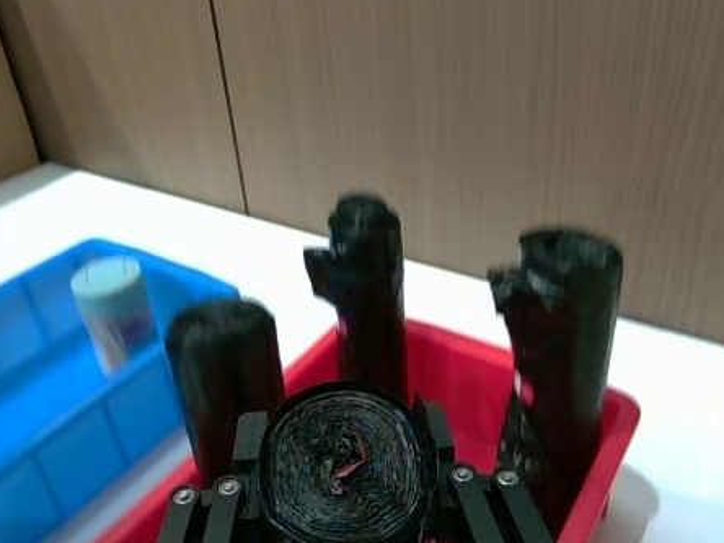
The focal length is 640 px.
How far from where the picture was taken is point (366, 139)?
1.864ft

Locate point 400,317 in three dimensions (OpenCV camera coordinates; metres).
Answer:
(0.021, 0.025, 0.369)

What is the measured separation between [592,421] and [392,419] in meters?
0.202

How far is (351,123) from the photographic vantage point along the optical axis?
1.862 ft

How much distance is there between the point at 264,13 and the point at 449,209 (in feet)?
0.788

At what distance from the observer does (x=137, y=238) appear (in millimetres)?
682

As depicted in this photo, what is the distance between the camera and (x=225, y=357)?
0.825ft

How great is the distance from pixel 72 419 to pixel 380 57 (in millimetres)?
353

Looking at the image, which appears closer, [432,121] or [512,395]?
[512,395]

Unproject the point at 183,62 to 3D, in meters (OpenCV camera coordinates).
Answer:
(-0.185, -0.217, 0.645)

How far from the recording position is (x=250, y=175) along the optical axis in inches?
26.55

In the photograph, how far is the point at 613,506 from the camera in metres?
0.376

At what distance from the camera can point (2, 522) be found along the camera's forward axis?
337mm

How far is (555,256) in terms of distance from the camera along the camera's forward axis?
0.949 ft

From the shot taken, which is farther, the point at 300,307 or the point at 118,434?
the point at 300,307

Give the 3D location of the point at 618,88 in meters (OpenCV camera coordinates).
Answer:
(0.172, -0.123, 0.432)

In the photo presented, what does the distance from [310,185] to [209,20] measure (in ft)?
0.612

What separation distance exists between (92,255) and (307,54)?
0.831ft

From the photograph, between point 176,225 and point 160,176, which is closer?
point 176,225

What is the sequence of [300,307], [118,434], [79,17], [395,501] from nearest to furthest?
[395,501], [118,434], [300,307], [79,17]

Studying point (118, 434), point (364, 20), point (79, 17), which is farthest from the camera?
point (79, 17)

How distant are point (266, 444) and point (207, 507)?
1.8cm

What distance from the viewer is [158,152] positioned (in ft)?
2.433
